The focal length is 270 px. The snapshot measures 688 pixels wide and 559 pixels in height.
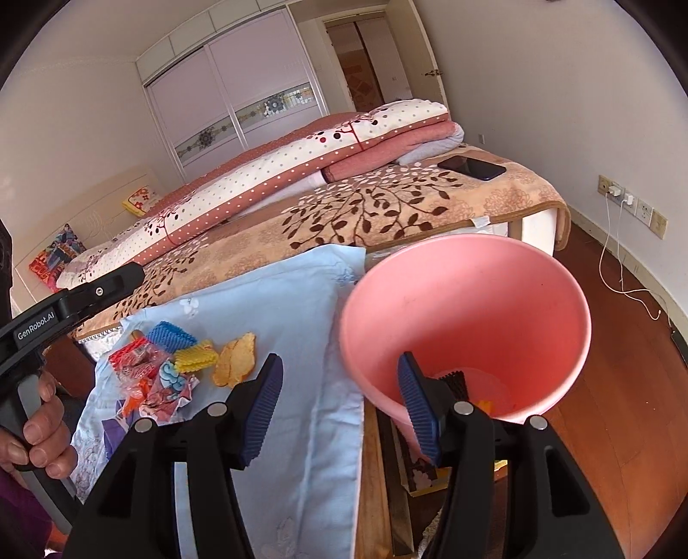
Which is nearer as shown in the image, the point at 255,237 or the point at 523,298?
the point at 523,298

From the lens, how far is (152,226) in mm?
684

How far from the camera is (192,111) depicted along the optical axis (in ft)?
6.440

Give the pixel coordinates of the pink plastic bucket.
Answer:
(572,301)

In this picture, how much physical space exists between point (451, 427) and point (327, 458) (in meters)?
0.128

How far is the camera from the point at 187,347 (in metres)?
0.293

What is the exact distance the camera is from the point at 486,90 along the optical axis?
1251 millimetres

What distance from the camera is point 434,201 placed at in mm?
417

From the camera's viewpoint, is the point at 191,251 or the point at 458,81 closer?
the point at 191,251

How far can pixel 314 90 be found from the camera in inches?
76.76

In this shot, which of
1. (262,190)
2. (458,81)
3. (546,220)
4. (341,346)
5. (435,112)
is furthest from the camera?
(458,81)

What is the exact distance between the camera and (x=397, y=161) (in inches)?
23.91

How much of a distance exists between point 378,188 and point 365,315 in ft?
1.107

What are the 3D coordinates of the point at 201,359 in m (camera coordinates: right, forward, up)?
(-0.156, 0.260, -0.075)

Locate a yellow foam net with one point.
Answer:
[197,356]

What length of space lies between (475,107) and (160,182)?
2848 mm

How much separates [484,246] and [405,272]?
0.324 feet

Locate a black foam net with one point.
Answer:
[456,381]

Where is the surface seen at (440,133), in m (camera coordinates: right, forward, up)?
(0.248, 0.545, 0.399)

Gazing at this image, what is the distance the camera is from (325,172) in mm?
617
